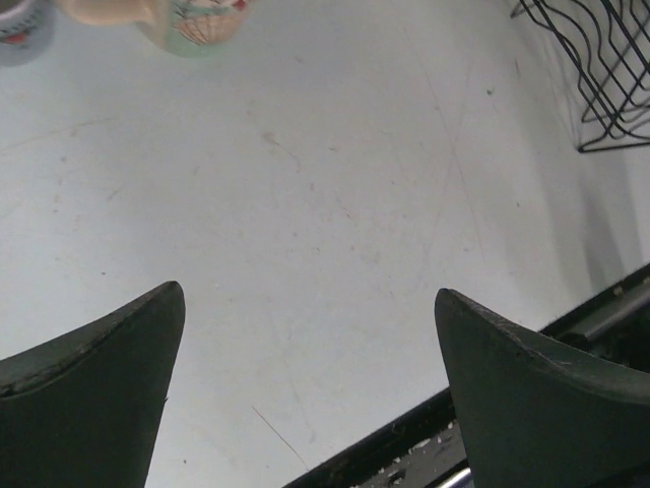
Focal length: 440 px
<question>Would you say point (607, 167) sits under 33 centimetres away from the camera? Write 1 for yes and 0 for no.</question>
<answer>0</answer>
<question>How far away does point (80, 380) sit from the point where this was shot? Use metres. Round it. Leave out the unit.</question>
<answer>0.08</answer>
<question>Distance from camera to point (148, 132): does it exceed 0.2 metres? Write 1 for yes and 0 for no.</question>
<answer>1</answer>
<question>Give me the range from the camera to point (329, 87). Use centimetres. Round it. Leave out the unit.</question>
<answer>37</answer>
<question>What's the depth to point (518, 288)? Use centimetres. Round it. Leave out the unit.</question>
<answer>45</answer>
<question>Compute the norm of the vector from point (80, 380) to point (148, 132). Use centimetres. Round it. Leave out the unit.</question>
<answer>26</answer>
